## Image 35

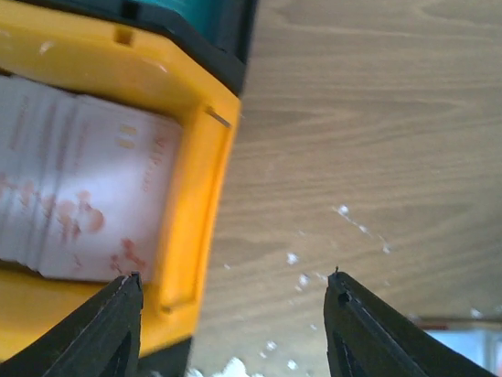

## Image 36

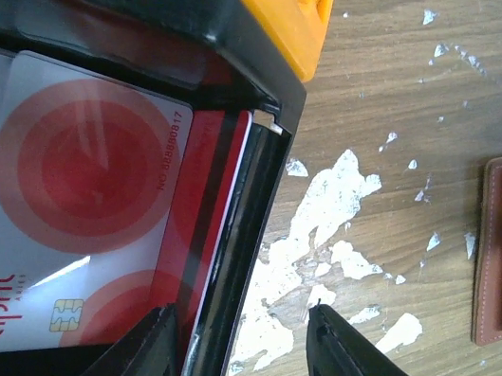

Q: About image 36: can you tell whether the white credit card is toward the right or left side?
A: Left.
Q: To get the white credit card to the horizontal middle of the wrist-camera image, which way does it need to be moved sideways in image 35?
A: Right.
